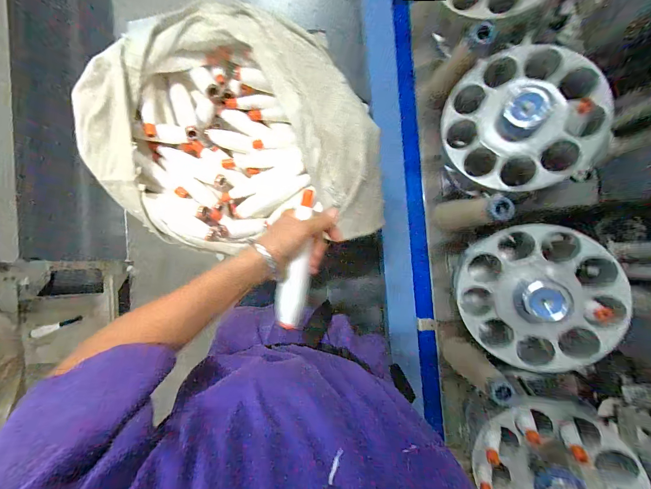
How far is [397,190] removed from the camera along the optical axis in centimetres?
111.8

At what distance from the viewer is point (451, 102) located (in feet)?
1.798

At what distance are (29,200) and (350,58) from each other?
5.181 ft

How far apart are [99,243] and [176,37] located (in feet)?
4.040

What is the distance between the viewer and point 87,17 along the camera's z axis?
1339 mm

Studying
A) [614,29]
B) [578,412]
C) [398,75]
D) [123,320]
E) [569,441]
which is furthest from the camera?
[398,75]

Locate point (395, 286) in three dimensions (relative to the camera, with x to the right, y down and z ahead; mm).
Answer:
(274, 164, 1131)

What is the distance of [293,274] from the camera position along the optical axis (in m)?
0.395

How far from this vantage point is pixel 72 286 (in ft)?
4.011

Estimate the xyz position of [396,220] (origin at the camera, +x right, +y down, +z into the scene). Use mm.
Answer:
(277, -95, 1131)

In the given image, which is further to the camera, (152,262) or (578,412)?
(152,262)

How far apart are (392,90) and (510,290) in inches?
33.80

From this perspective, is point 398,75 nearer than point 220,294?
No

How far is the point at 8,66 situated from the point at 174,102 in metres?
1.376

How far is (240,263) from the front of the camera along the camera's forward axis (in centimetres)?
34.1

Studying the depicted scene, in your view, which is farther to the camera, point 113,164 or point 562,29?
point 562,29

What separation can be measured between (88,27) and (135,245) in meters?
1.031

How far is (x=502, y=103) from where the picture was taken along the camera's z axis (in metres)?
0.486

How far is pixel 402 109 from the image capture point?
1074 mm

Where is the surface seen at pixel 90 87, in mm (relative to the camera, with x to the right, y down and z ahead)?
(-430, -287, 532)

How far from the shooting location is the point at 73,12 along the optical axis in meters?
1.323

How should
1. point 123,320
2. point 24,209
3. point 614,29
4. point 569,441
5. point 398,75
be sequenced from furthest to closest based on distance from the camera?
point 24,209 → point 398,75 → point 614,29 → point 569,441 → point 123,320

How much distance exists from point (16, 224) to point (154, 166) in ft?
4.556
